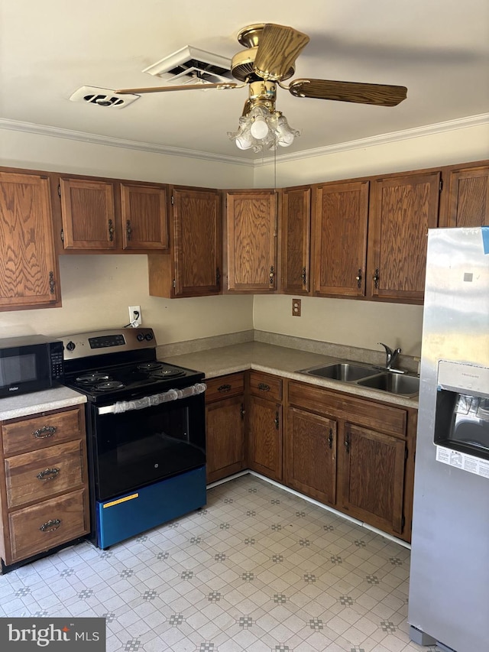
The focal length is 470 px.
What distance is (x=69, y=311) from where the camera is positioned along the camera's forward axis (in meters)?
3.01

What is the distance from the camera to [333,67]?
196 cm

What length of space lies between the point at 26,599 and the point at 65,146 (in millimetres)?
2506

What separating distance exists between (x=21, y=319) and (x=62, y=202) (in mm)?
741

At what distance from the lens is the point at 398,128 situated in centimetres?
283

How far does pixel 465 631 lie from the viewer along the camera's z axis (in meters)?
1.81

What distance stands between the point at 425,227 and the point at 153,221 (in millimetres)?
1651

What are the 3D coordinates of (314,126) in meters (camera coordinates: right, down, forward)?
(0.41, -1.18, 2.78)

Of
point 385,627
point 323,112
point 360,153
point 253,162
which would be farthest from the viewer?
point 253,162

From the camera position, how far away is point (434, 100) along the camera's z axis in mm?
2312

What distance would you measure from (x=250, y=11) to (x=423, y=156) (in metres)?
1.78

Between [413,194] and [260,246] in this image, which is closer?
[413,194]

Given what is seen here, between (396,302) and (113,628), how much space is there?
2.17 meters

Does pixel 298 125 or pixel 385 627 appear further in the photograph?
pixel 298 125

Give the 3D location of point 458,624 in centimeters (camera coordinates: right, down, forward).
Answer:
(84, 117, 183)

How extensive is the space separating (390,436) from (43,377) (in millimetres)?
1955

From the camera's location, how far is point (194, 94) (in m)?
2.18

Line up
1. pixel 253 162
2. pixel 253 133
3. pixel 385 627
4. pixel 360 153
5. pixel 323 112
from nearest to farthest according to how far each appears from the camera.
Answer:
1. pixel 253 133
2. pixel 385 627
3. pixel 323 112
4. pixel 360 153
5. pixel 253 162

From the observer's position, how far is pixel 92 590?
7.55 ft

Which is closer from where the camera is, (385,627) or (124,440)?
(385,627)

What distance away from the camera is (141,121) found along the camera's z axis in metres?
2.65

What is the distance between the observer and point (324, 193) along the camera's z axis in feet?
9.96

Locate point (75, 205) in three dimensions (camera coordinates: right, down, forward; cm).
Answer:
(-97, -69, 268)
